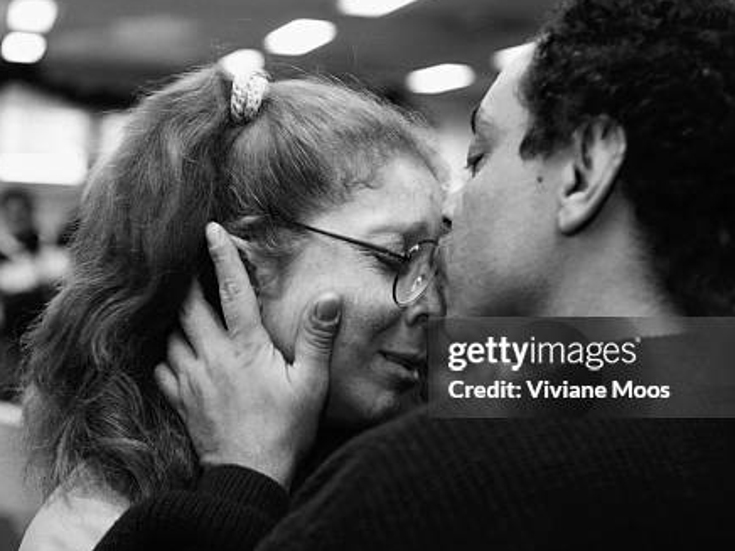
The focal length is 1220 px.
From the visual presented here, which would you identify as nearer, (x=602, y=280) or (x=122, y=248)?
(x=602, y=280)

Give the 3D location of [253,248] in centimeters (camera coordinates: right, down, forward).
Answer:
(-11, -3, 118)

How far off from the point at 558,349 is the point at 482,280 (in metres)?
0.11

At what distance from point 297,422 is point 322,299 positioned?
0.12m

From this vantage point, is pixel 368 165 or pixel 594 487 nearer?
pixel 594 487

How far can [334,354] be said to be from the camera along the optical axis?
116cm

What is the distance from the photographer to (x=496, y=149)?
3.07 feet

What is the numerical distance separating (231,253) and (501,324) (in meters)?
0.37

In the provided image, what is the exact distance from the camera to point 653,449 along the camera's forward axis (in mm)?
713

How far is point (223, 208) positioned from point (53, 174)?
8.06 m

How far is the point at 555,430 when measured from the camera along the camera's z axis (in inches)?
28.2

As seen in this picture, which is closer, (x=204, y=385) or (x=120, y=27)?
(x=204, y=385)

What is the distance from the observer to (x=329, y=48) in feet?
25.4

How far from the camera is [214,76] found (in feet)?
4.13

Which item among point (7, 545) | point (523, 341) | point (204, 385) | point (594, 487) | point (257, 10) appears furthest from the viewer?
point (257, 10)

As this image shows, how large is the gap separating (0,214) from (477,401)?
5.61 m

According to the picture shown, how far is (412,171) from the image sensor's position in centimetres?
124

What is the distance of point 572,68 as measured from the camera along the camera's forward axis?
0.85 meters

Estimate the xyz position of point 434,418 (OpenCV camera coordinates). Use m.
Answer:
(0.04, 0.08, 0.72)

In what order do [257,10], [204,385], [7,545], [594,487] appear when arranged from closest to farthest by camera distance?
[594,487] → [204,385] → [7,545] → [257,10]

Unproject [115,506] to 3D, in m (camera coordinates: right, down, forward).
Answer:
(-0.23, 0.21, 1.12)

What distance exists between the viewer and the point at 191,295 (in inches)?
46.4

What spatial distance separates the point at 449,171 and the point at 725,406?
2.04 feet
